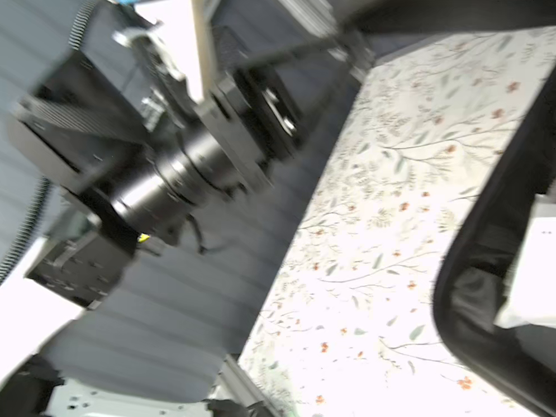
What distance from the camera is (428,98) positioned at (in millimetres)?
681

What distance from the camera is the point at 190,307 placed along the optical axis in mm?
799

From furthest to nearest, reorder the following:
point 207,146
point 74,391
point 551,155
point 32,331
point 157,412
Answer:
point 157,412, point 74,391, point 551,155, point 32,331, point 207,146

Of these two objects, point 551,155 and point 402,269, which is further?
point 402,269

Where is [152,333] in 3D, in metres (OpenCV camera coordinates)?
(-0.257, 0.243, 0.766)

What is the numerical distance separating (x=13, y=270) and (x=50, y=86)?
15.8 centimetres

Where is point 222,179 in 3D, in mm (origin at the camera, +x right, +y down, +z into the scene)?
(-38, -17, 268)

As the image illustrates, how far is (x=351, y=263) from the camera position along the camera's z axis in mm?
643

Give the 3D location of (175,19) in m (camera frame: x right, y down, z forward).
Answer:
(-0.059, -0.102, 0.233)

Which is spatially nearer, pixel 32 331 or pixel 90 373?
pixel 32 331

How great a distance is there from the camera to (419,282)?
0.506 m

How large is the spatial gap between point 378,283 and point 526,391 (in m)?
0.310

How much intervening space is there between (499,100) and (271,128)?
446 mm

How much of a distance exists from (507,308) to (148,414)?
1.380ft

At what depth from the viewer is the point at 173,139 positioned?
10.45 inches

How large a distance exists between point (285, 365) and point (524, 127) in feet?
1.645

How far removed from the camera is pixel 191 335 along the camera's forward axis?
0.802 meters

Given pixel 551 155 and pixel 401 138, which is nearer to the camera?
pixel 551 155

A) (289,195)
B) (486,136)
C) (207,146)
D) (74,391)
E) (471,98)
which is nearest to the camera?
(207,146)

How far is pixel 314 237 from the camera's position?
2.538 feet

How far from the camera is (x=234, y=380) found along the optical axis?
0.774 metres

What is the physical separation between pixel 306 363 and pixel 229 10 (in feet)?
2.188

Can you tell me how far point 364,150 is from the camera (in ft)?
2.546
